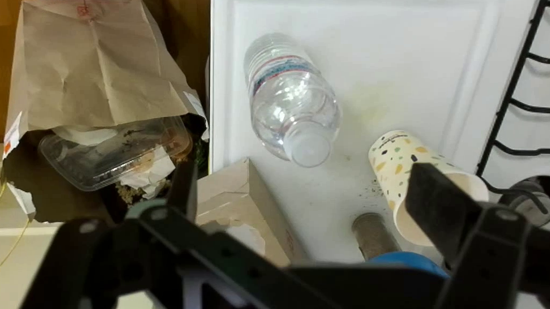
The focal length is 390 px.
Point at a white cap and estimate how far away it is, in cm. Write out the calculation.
Pixel: (308, 140)
Edge pixels: (286, 133), (328, 154)
Size in pixels = √((328 - 286)² + (154 - 133)²) = 47 px
Actual size ≈ 2.8 cm
Distance from the camera = focal length · actual size / size in pixels = 390 · 2.8 / 47 = 23.2 cm
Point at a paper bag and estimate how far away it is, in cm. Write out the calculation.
Pixel: (98, 78)
Edge pixels: (9, 99), (186, 113)
Size in pixels = √((186 - 9)² + (113 - 99)²) = 178 px
Actual size ≈ 26.8 cm
Distance from the camera = focal length · actual size / size in pixels = 390 · 26.8 / 178 = 58.7 cm
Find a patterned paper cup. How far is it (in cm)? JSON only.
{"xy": [398, 149], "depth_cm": 41.2}
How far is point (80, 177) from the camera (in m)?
0.71
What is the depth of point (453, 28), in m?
0.40
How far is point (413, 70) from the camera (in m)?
0.42
